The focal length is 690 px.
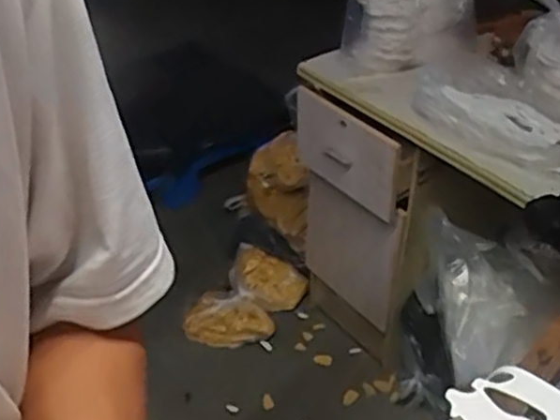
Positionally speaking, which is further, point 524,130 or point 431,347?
point 431,347

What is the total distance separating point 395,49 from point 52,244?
3.662 feet

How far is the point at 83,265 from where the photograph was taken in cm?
38.3

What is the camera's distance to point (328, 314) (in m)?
1.85

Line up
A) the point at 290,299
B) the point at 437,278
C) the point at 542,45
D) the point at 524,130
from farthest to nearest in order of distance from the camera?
the point at 290,299
the point at 437,278
the point at 542,45
the point at 524,130

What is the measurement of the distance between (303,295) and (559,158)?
0.94 m

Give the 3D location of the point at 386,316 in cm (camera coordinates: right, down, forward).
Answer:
(25.6, 25.3, 165.3)

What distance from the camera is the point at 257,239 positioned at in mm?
2015

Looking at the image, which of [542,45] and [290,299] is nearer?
[542,45]

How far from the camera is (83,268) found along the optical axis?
0.38 metres

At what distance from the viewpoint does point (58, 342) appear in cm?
39.9

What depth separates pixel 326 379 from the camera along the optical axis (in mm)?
1757

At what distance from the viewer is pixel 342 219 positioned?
1.65 metres

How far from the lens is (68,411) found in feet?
1.26

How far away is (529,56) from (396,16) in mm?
279

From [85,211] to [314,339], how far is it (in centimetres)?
152.5

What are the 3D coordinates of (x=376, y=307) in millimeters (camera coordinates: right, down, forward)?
(234, 233, 1673)

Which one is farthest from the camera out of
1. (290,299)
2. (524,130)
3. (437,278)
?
(290,299)

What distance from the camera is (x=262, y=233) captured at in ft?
6.58

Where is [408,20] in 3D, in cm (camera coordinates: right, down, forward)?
(25.6, -37.9, 134.5)

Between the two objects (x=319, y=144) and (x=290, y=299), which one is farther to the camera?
(x=290, y=299)

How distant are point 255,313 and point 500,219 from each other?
2.386 feet

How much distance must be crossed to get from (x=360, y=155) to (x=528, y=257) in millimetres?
403
